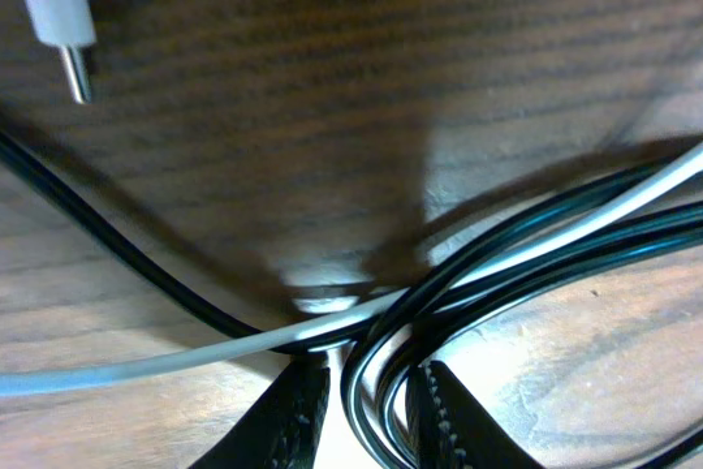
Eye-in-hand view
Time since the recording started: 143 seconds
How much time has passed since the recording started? 143 seconds
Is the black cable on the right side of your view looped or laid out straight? The black cable is looped, with several strands bunched together.
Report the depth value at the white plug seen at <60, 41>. Approx. 5.1 centimeters.
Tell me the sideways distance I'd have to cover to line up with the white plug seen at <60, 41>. 3.6 centimeters left.
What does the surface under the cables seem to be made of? Wood, or a wood-look material
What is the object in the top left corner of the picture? It is a white plug or connector with a thin metal pin sticking out of it.
